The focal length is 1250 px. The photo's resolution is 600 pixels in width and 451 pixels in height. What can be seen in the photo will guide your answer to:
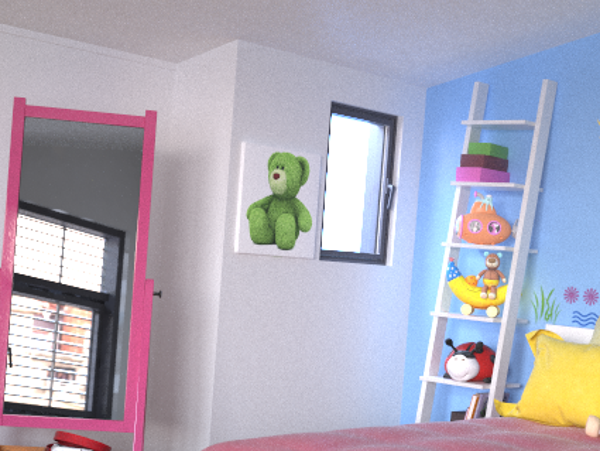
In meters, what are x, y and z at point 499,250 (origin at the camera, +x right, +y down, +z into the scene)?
(0.88, 0.11, 5.51)

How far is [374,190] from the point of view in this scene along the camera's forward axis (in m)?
5.78

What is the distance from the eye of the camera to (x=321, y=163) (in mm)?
5423

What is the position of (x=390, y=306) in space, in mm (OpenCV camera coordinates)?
(420, 374, 5797)

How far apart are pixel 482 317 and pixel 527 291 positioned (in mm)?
332

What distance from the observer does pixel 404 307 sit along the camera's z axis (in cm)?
587

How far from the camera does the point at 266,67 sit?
517cm

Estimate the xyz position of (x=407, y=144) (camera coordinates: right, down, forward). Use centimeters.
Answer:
(50, -37, 583)

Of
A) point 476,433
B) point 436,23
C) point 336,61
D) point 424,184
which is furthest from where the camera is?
point 424,184

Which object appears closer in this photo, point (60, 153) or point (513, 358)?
point (60, 153)

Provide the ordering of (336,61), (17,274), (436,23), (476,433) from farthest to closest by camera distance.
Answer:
1. (336,61)
2. (436,23)
3. (17,274)
4. (476,433)

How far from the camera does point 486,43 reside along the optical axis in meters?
5.33

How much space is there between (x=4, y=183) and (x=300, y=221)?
1228mm

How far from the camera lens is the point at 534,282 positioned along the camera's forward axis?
5421mm

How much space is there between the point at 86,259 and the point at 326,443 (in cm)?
123

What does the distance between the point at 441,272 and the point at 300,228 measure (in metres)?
0.83

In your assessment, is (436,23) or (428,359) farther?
(428,359)

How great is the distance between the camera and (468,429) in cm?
424

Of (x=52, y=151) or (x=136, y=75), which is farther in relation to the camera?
(x=136, y=75)

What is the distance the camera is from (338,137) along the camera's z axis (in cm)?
558

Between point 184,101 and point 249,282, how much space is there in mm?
789

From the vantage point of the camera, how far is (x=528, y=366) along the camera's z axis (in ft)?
17.7

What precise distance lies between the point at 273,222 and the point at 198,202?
314 millimetres
